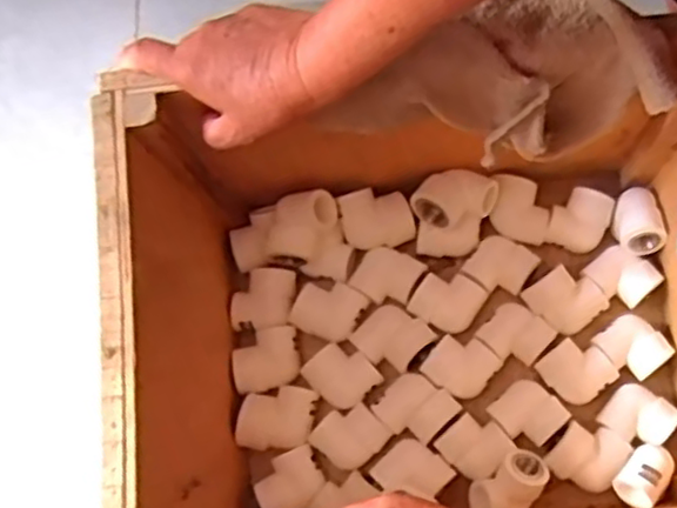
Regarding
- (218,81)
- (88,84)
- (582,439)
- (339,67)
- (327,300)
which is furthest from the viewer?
(88,84)

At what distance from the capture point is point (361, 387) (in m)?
0.662

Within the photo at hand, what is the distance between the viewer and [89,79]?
0.861 metres

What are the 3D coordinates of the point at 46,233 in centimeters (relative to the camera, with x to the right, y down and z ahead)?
(-33.7, -2.1, 93.9)

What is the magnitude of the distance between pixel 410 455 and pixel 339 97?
33.2 cm

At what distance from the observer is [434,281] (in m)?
0.670

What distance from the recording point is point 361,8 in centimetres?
39.1

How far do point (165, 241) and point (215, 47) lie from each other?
0.465ft

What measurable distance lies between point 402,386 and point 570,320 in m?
0.162

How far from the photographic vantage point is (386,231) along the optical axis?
68.4 centimetres

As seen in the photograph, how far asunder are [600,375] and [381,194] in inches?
10.26

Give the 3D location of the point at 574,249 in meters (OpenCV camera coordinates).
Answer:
(0.221, -0.004, 0.673)

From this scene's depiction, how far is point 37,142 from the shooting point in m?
0.886

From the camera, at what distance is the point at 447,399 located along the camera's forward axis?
63.9 centimetres

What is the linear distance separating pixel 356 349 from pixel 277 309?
3.13 inches

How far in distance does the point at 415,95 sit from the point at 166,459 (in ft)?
0.940

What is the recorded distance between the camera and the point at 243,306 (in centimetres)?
69.8

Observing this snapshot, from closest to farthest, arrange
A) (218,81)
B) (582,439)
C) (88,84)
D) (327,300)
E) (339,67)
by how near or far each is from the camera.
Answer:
1. (339,67)
2. (218,81)
3. (582,439)
4. (327,300)
5. (88,84)

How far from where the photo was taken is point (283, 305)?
0.687 meters

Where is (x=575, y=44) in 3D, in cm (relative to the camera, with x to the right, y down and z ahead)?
(15.3, -13.5, 46.9)

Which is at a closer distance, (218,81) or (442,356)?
(218,81)

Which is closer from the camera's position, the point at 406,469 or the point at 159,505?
the point at 159,505

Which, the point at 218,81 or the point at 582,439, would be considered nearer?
the point at 218,81
